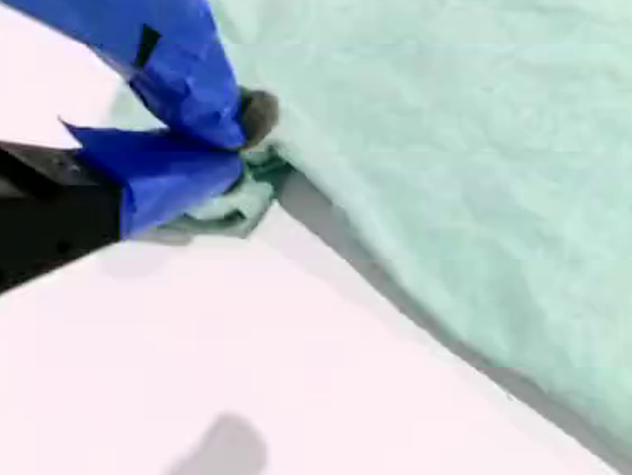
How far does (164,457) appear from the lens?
188 mm

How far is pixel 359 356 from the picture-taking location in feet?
0.617

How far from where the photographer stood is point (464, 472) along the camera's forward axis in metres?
0.163

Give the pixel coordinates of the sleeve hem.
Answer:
[246,211]

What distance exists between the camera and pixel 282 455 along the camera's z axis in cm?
17.8

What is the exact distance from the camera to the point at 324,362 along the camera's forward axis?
0.623ft

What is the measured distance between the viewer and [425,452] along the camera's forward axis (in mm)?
168

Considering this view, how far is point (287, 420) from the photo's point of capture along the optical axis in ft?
0.601

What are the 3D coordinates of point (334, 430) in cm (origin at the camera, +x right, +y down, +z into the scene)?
(0.4, 5.0, 17.8)

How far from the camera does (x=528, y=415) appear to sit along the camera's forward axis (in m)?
0.165

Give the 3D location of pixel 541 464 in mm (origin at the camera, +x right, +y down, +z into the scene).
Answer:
(48, 52, 160)
